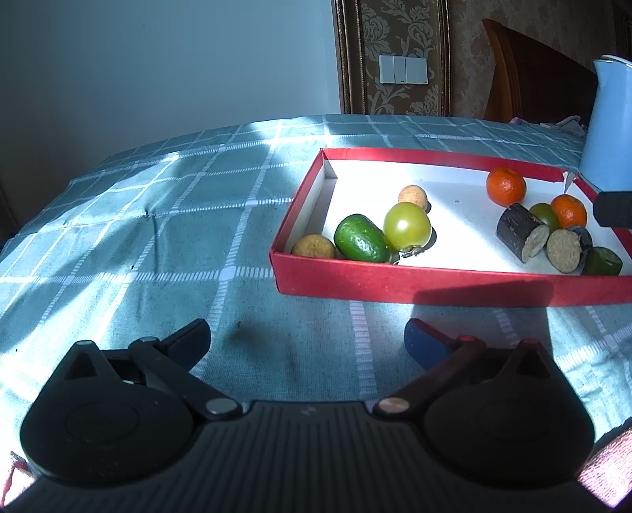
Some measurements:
How much distance separates the camera from the yellow-green tomato near <407, 226>? -> 190 mm
Where along the depth axis is the red tray near <395, 281>, counting from the camera? -> 155 mm
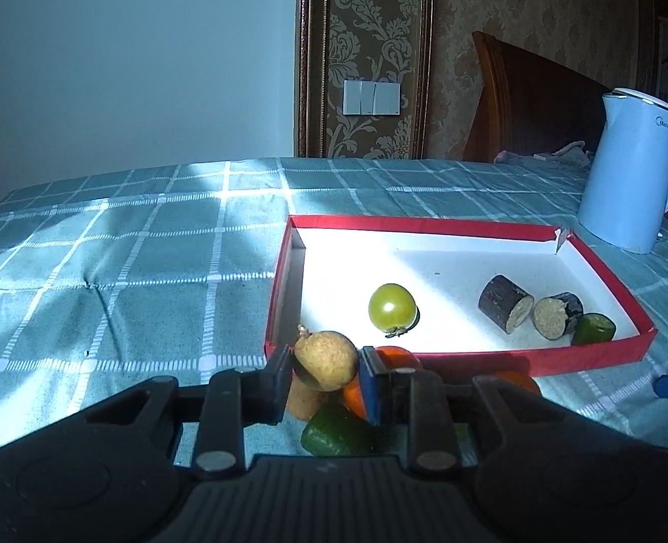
How much distance separates the camera from the red tray near <589, 361>? -> 226 mm
Where along the depth axis is the checked tablecloth near <135, 265>, counting from the camera? -> 333 mm
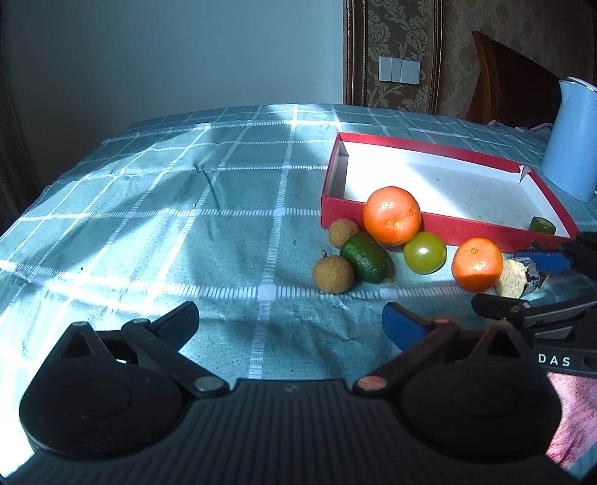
How much distance separates the camera from the green tomato near <425, 251>? -> 194 mm
Where along the depth axis is the red box near <447, 225>, counting from the camera? -> 216 mm
